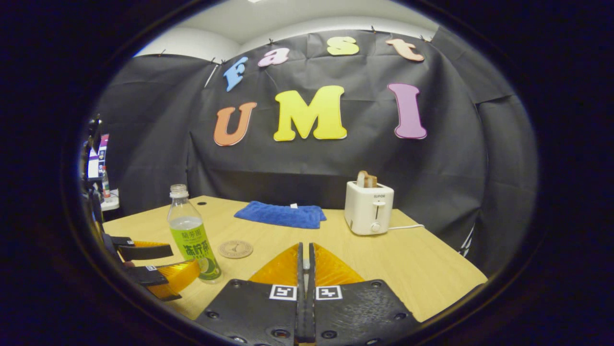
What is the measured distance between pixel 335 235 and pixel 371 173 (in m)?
0.350

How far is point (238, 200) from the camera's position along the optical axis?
0.876 metres

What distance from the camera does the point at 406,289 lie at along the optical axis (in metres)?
0.178

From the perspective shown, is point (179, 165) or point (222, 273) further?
point (179, 165)

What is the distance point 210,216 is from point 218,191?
42.5 cm

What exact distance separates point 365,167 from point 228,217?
0.617m

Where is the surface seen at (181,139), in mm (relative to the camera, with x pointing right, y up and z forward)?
(-952, 426, 880)

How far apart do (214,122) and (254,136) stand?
437mm

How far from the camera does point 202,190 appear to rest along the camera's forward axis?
966mm

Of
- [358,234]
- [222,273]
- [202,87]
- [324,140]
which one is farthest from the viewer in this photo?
[202,87]

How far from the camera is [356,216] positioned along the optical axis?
0.457 metres

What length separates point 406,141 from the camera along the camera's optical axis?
0.537 meters

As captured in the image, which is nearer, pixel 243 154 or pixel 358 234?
pixel 358 234

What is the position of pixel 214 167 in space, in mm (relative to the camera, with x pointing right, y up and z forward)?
(-589, 151, 904)

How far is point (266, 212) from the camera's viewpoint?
24.67 inches

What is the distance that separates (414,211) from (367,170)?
32.5 cm

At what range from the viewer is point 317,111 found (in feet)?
2.184

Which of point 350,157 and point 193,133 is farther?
point 193,133

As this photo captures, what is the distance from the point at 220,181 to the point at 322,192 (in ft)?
2.126

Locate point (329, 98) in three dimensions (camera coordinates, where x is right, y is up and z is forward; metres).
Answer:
(0.117, 0.483, 0.635)

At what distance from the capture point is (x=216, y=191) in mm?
937

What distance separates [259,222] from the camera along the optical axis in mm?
543

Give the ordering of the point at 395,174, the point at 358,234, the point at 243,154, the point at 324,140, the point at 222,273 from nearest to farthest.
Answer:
1. the point at 222,273
2. the point at 358,234
3. the point at 395,174
4. the point at 324,140
5. the point at 243,154
